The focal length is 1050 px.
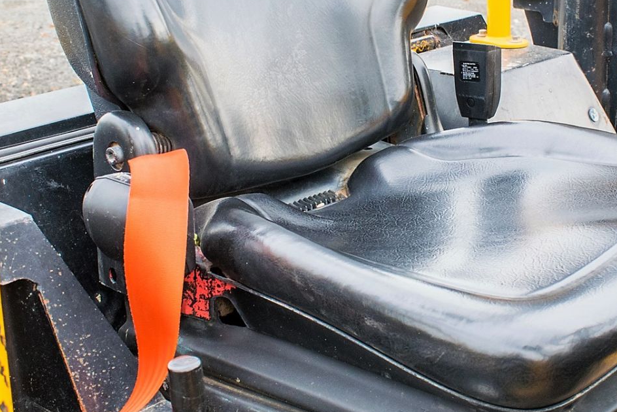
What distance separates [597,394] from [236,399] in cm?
48

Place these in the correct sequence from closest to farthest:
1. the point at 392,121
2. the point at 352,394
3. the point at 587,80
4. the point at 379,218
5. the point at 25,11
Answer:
the point at 352,394 < the point at 379,218 < the point at 392,121 < the point at 587,80 < the point at 25,11

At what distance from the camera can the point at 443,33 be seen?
2354 millimetres

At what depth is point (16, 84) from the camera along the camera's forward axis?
6.37 metres

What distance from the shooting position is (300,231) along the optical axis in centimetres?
146

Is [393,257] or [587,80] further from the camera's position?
[587,80]

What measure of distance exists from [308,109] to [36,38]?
6479mm

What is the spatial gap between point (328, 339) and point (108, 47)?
526 mm

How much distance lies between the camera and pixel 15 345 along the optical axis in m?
1.50

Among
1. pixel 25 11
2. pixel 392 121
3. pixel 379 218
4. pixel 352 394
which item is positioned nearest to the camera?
pixel 352 394

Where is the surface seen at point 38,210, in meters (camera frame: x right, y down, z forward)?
(-0.44, 0.01, 1.78)

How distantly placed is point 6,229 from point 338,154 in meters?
0.58

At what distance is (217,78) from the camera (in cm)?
159

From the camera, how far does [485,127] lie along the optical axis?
5.89ft

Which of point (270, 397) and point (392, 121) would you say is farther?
point (392, 121)

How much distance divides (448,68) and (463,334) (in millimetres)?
1052

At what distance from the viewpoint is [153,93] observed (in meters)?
1.54

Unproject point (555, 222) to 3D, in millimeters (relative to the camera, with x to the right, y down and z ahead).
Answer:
(340, 22, 1432)

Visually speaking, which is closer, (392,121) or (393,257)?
(393,257)

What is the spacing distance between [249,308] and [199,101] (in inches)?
12.7

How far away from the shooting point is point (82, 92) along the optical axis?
6.86ft

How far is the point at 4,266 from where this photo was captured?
4.44 ft

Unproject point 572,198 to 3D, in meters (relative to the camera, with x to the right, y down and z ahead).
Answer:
(0.38, -0.01, 1.51)
